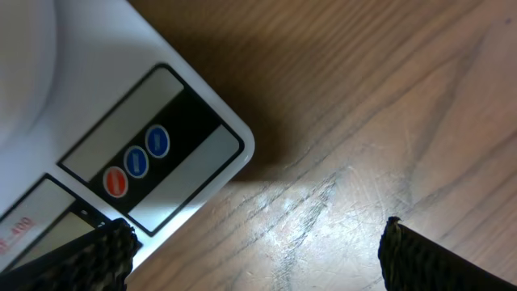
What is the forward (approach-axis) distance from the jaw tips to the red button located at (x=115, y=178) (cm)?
The along-axis distance from the fingertips to the red button located at (x=115, y=178) works out to 3.3cm.
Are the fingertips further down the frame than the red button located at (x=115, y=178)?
Yes.
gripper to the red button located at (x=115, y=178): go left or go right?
To center on the red button located at (x=115, y=178), the arm must translate left.
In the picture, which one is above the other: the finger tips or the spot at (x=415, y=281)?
The finger tips appear above the spot at (x=415, y=281) in the picture.
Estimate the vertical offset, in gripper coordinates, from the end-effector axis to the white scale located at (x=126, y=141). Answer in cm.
The up/down move of the end effector in its own frame that lines it up with the white scale located at (x=126, y=141) is 2.1cm up.
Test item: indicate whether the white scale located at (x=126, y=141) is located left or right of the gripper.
The lateral correction needed for the white scale located at (x=126, y=141) is to the left.
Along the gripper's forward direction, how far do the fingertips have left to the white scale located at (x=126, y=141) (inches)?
The remaining forward travel before the fingers are even with the white scale located at (x=126, y=141) is 1.5in.
